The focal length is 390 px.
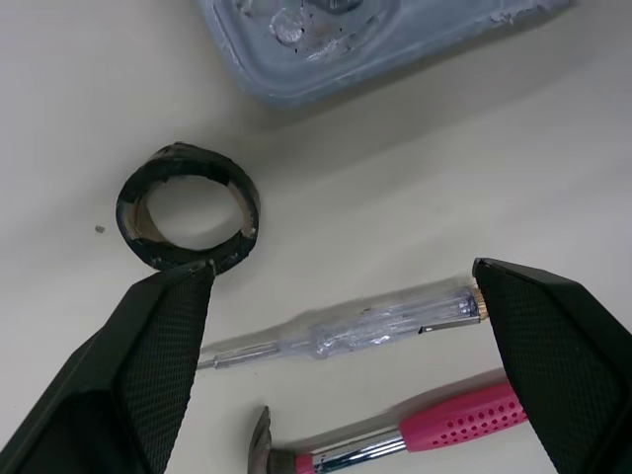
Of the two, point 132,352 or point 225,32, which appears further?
point 225,32

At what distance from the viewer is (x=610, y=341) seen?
0.061m

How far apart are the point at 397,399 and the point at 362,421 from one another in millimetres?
22

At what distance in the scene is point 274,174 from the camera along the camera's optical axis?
13.5cm

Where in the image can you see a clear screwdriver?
(366, 326)

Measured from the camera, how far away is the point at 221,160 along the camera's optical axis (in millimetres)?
124

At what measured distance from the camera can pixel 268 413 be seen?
0.185 m

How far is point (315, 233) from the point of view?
5.82 inches

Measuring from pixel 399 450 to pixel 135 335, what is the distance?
176mm

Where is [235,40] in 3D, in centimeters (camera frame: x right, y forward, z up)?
(-2.2, 10.8, 5.5)

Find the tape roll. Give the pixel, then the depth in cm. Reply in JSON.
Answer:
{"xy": [188, 208], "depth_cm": 13.7}

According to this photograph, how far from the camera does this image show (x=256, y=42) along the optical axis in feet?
0.360

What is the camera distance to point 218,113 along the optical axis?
0.127 meters

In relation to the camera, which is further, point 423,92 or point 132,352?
point 423,92

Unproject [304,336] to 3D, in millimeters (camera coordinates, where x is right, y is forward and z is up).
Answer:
(-4, 170, -44)

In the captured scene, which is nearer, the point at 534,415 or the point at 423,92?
the point at 534,415

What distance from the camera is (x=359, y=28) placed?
0.356 feet

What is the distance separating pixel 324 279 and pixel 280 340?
0.036m

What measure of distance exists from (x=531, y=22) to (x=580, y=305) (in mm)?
90
